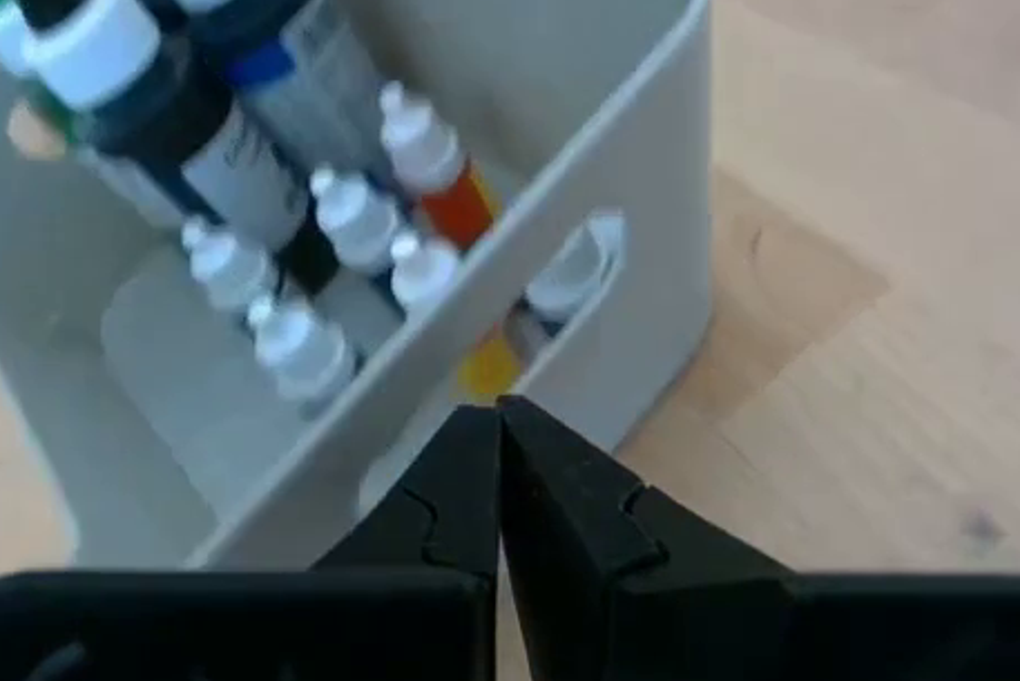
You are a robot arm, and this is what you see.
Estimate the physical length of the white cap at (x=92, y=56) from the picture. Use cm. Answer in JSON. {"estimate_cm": 2.7}
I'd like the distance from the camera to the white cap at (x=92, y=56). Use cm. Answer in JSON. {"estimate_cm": 15.1}
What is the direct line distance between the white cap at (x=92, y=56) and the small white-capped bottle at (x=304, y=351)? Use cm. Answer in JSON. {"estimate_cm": 7.7}
